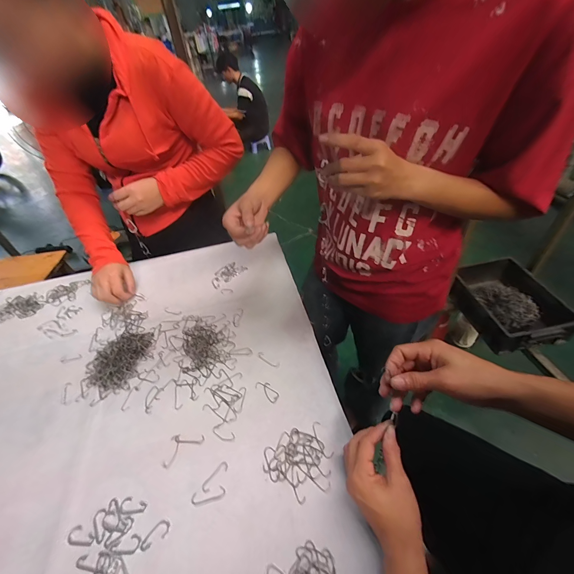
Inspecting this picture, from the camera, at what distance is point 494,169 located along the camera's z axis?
42.4 centimetres

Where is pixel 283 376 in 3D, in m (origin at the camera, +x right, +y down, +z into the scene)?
(-0.006, 0.151, 0.492)

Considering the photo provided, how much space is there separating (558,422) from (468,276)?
3.181 ft

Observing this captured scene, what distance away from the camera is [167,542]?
0.352 metres

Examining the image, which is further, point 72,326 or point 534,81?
point 72,326

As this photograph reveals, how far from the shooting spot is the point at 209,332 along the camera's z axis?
576 millimetres

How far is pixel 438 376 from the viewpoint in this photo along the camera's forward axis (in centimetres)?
31.1

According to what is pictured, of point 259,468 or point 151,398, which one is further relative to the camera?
point 151,398

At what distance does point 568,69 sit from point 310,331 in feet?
1.585

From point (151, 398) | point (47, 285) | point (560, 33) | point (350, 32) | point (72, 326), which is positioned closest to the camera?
point (560, 33)

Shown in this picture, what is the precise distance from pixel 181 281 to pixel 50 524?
0.458m

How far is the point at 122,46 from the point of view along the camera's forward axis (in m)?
0.559

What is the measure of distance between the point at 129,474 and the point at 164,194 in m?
0.552

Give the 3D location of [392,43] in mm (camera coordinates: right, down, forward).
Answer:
(137, -316, 378)

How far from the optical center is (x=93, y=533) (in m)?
0.365

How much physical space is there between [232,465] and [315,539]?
135 millimetres

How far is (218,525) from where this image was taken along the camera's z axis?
36.0 cm

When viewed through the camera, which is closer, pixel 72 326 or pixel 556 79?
pixel 556 79

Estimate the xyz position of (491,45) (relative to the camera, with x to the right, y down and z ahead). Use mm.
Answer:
(240, -284, 342)

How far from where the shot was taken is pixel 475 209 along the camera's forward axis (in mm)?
444

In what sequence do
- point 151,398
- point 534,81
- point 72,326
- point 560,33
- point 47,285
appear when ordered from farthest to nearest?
point 47,285, point 72,326, point 151,398, point 534,81, point 560,33

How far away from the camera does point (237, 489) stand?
0.385 metres

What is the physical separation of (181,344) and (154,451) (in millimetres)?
188
